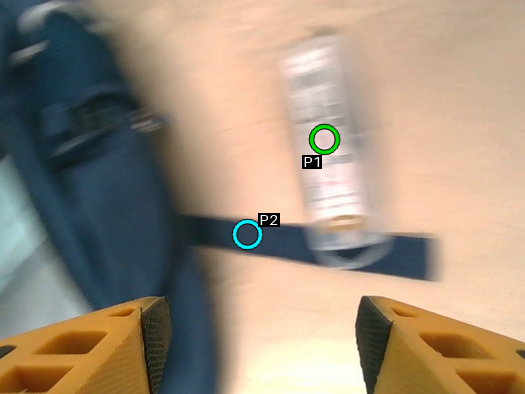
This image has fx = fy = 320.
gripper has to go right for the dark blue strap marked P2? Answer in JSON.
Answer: {"result": false}
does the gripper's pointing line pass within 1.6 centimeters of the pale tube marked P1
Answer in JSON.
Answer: {"result": false}
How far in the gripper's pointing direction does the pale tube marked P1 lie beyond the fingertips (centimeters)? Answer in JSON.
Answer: {"result_cm": 11.8}
